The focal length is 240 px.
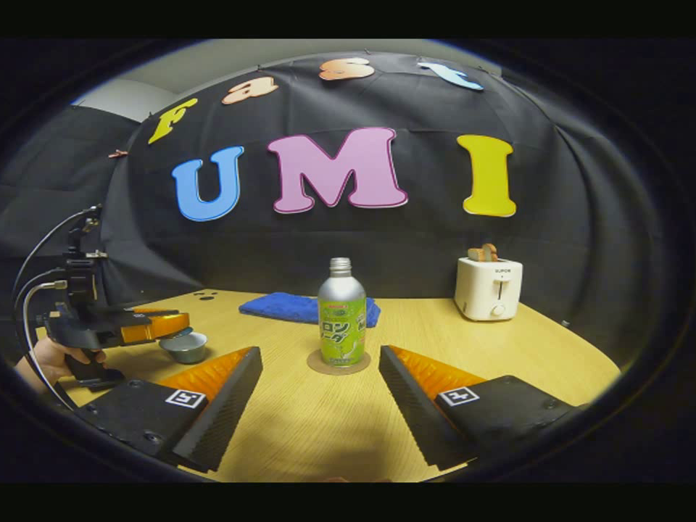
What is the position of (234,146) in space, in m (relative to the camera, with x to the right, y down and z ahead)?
(-0.345, -0.422, 0.580)

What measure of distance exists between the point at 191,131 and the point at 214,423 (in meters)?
0.873

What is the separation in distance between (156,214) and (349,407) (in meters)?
0.922

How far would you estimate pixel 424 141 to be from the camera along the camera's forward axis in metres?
0.518

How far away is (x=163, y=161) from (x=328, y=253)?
0.724 metres

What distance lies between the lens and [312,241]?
649 millimetres

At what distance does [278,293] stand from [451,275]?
53.5 centimetres

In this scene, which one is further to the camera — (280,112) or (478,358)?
(280,112)

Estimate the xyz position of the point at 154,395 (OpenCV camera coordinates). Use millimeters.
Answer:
(-78, 64, 53)

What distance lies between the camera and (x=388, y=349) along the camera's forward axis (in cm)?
14.3

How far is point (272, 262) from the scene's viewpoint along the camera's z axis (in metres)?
0.691

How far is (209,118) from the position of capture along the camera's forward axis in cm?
52.4

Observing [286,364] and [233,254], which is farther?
[233,254]

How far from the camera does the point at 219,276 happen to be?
0.720 m

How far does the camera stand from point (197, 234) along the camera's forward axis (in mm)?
665

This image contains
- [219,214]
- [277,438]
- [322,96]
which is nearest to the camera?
[277,438]

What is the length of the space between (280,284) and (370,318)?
351 millimetres

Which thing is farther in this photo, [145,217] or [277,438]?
[145,217]

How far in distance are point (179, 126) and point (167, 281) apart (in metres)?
0.661

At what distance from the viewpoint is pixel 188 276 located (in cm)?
70.3

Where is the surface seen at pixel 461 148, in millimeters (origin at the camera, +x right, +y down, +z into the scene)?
(321, -347, 504)

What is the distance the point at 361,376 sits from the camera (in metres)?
0.292

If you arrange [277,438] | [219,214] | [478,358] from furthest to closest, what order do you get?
1. [219,214]
2. [478,358]
3. [277,438]
